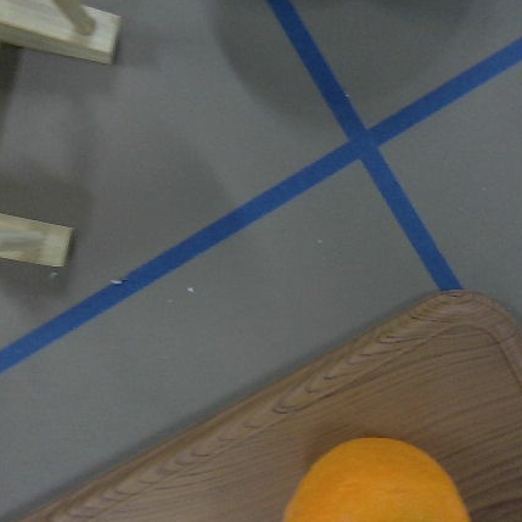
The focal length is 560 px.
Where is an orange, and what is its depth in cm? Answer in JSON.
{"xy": [376, 487], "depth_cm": 22.0}
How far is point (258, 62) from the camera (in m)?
0.279
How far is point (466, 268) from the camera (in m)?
0.277
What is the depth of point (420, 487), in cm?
22.1
